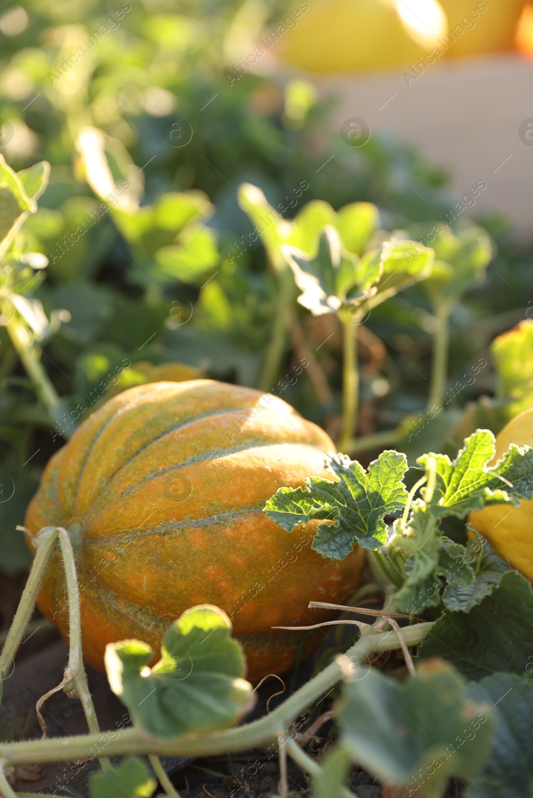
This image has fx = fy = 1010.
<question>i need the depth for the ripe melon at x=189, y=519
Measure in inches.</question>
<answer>21.7 in.</answer>
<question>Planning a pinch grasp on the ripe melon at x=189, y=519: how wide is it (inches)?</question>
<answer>Best guess: 6.8 in.</answer>
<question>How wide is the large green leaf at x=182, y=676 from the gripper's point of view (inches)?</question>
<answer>Maybe 2.4 in.</answer>
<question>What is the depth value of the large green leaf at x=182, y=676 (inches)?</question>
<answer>Estimated at 18.6 in.</answer>
